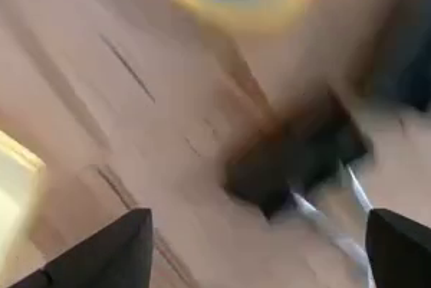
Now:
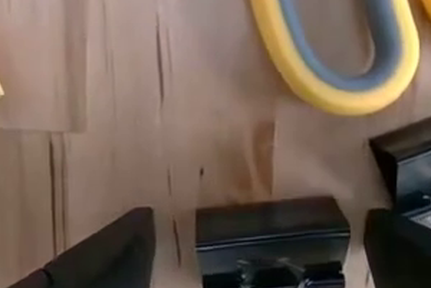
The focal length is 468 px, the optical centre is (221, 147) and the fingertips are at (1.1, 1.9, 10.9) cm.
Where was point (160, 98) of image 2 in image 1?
[148, 96]
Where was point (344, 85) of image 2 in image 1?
out of view
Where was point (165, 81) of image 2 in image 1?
[143, 80]
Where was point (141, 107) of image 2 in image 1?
[140, 109]
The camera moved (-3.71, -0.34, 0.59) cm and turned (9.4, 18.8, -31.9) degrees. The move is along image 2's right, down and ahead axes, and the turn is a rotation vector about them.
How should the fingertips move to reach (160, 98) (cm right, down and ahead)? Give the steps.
Match in image 1: (148, 96)
Lens distortion: small
Corrected for the turn = (148, 96) rotated by (-9.4, -18.8, 31.9) degrees = (8, 90)
Shift in x = 8 - 160 = -152 px
Pixels from centre = 8 - 221 = -213 px
Depth = (focal length · move right - pixels from centre · move ahead) / shift = (468 · (-3.71) - (-213) · 0.59) / (-152) = (-1736.28 - (-125.67)) / (-152) = -1610.61 / (-152) = 10.6 cm
Right of the camera = (x - centre x) · depth / focal length = (160 - 221) · 10.6 / 468 = -1.4 cm
Down from the camera = (y - centre y) · depth / focal length = (98 - 147) · 10.6 / 468 = -1.1 cm
From the fingertips = (right, down, depth) - fingertips = (-1.4, -1.1, 10.6) - (1.1, 1.9, 10.9) = (-2.5, -3.0, -0.3) cm
Between the fingers? no
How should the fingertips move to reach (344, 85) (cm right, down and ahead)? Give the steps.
Match in image 1: out of view, so can't triangulate
Estimated depth ≈ 9.6 cm
Right of the camera = (x - centre x) · depth / focal length = (344 - 221) · 9.6 / 468 = 2.5 cm
Down from the camera = (y - centre y) · depth / focal length = (85 - 147) · 9.6 / 468 = -1.3 cm
From the fingertips = (right, down, depth) - fingertips = (2.5, -1.3, 9.6) - (1.1, 1.9, 10.9) = (1.4, -3.2, -1.3) cm
Between the fingers? no
